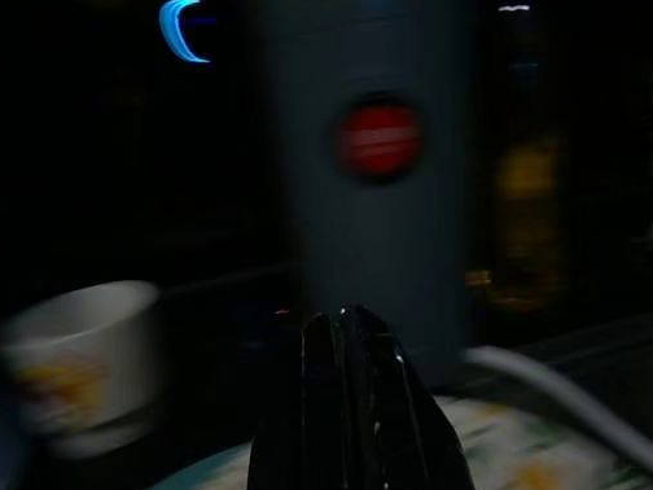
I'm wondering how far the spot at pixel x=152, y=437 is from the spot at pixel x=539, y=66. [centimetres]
33.6cm
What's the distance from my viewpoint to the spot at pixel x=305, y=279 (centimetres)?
32.3cm
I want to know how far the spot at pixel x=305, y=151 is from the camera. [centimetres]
27.8cm
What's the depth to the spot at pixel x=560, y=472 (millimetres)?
199mm
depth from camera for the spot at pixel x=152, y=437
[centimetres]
30.3cm
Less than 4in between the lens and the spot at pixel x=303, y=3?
No
